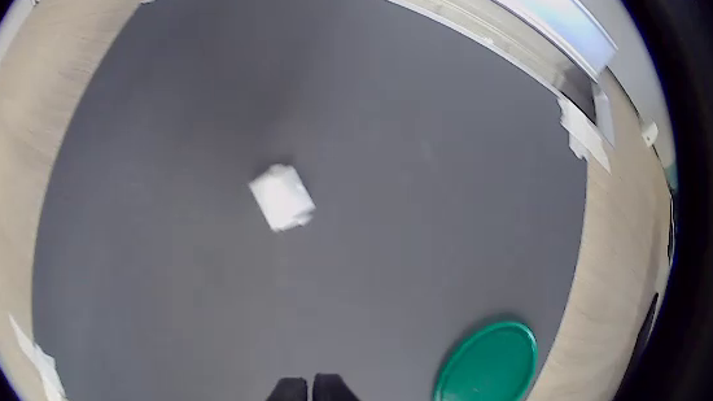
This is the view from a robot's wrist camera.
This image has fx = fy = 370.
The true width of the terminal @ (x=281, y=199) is 2.4 cm.
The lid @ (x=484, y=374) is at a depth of 18.0 cm.
